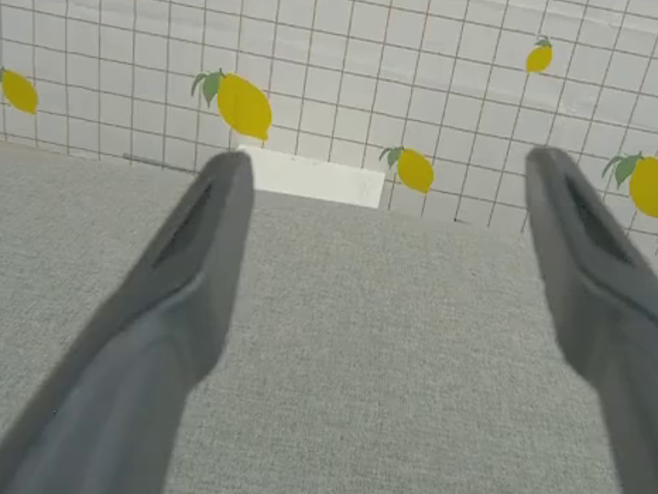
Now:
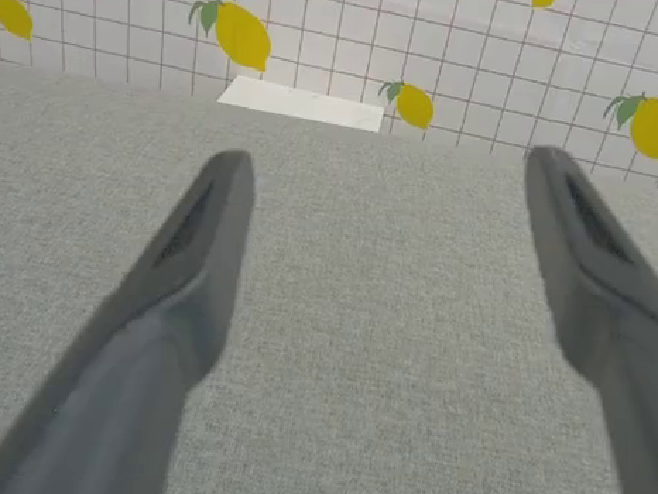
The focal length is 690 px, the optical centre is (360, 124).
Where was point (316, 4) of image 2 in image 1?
[316, 74]
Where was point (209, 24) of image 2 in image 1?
[211, 96]
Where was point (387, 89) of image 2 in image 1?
[387, 155]
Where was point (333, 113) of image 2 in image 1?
[336, 185]
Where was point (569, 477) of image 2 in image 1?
out of view
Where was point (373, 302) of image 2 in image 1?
[382, 393]
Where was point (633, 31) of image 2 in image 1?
[626, 93]
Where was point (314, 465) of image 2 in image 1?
out of view
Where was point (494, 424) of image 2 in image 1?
out of view
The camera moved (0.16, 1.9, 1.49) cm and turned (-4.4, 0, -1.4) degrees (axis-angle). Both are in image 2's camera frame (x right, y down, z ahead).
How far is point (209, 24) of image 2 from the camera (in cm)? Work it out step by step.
In image 1: (211, 96)
Lens distortion: small
With the camera's turn undone = (211, 96) rotated by (4.4, 0, 1.4) degrees = (211, 39)
Parallax in y = 39 - 24 = 15 px
Pixels from centre = 39 - 124 = -85 px
Depth = (focal length · move down - pixels from centre · move ahead) / parallax = (690 · 1.9 - (-85) · 1.49) / 15 = (1311 - (-126.65)) / 15 = 1437.65 / 15 = 95.8 cm
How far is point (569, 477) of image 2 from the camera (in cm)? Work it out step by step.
In image 1: out of view, so can't triangulate
Estimated depth ≈ 23.7 cm
